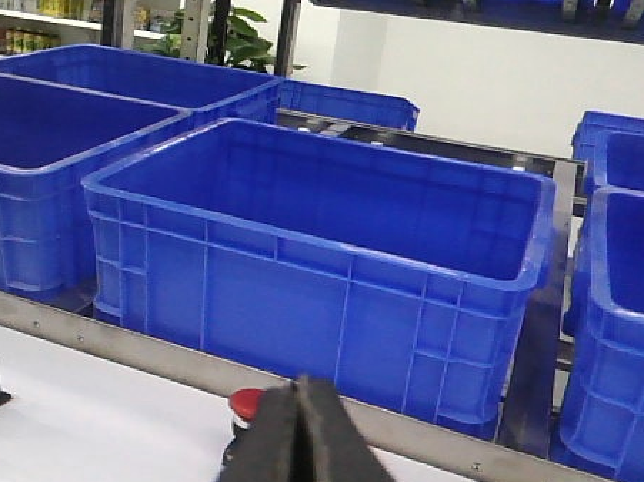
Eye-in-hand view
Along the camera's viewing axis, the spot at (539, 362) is 73.2 centimeters out.
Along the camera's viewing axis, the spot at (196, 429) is 61.6 centimeters out.
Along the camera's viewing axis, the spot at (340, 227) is 91.8 centimeters out.
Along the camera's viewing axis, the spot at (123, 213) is 65.8 centimeters out.
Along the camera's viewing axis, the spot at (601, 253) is 63.6 centimeters out.
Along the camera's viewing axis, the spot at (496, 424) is 62.9 centimeters out.
